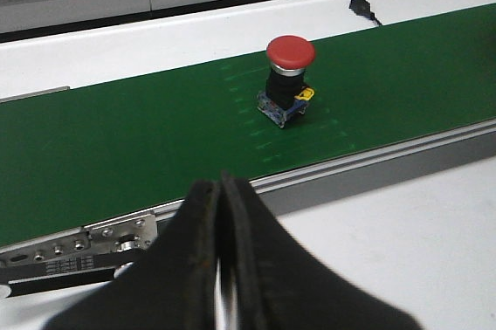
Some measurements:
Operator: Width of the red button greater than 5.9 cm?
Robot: No
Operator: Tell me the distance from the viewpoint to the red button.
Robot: 31.7 cm
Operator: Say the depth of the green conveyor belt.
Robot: 36.0 cm
